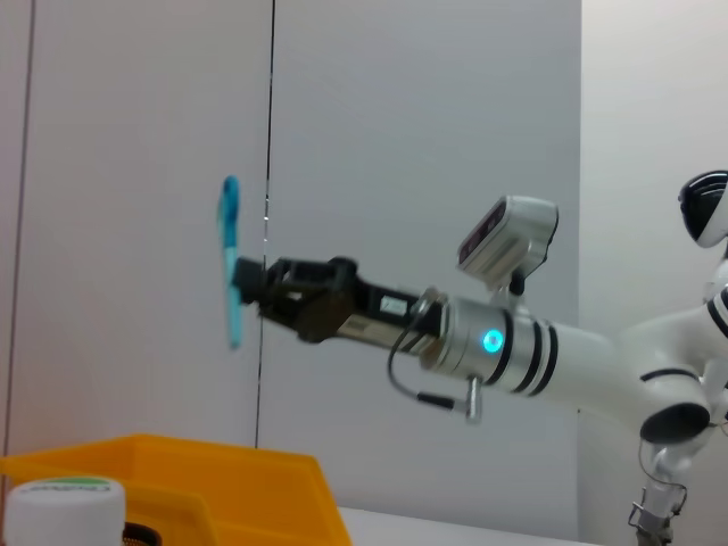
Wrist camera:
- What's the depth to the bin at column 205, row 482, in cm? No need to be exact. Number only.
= 58
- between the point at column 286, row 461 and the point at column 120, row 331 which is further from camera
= point at column 120, row 331
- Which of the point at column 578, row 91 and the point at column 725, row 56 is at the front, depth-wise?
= point at column 578, row 91
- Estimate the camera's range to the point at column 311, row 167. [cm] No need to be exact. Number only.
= 92
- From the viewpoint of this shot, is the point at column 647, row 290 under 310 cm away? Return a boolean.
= True
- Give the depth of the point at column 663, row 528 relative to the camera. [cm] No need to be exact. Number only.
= 177
